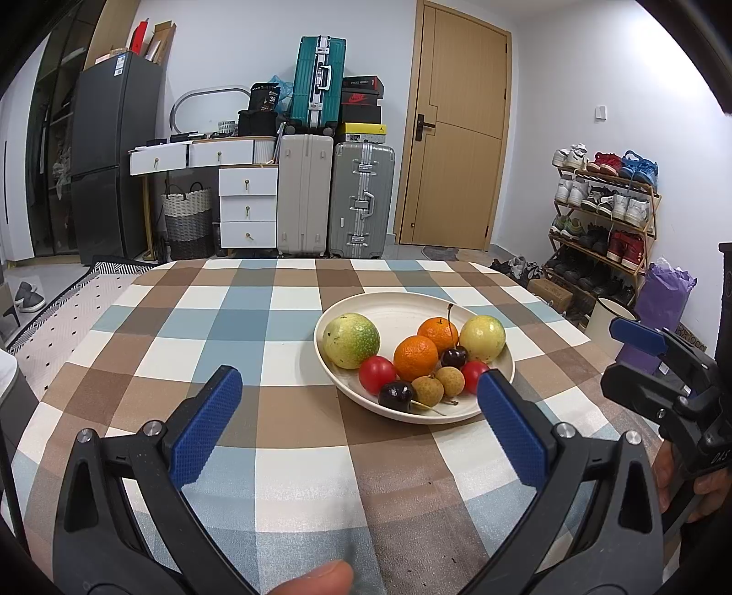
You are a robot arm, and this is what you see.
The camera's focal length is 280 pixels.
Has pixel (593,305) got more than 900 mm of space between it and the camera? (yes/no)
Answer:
Yes.
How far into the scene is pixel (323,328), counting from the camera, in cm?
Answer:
28.9 cm.
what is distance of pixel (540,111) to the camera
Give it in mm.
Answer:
1927 mm.
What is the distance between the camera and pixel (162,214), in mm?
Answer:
1885 mm.
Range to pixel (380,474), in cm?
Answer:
16.9 cm.
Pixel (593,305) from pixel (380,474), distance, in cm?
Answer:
167.3 cm.
